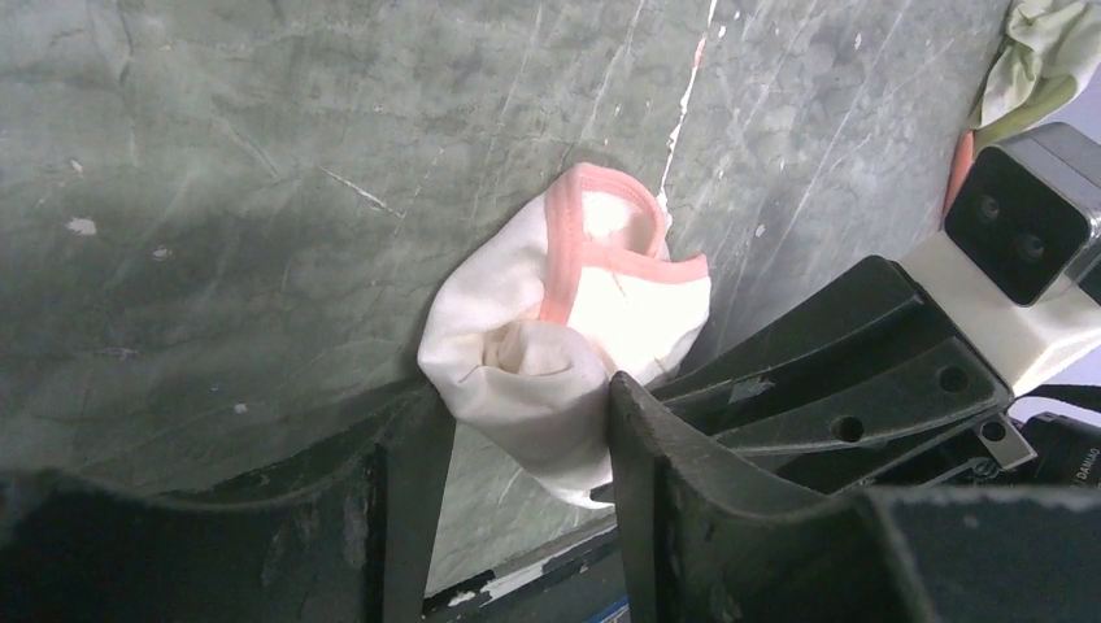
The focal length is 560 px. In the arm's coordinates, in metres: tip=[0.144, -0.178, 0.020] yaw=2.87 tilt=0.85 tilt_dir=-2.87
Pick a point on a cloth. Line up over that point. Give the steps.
Cloth: pixel (568, 305)
Where the gripper would land: (526, 380)
Gap right in the image ≈ 0.012 m
Gap up in the image ≈ 0.019 m
Image right, in the arm's axes = (cos(yaw), sin(yaw)) = (cos(2.87), sin(2.87)) = (-0.963, 0.268)
Image up, in the arm's axes = (-sin(yaw), cos(yaw)) = (-0.268, -0.963)
Move = gap right × image right + gap up × image up = 0.012 × (-0.963, 0.268) + 0.019 × (-0.268, -0.963) = (-0.017, -0.015) m
New position = tip + move = (0.144, -0.178) + (-0.017, -0.015) = (0.127, -0.193) m
Length of the move = √((-0.017)² + (-0.015)²) = 0.023 m
Already lined up (within 0.02 m)? 0.023 ≥ 0.02, so no
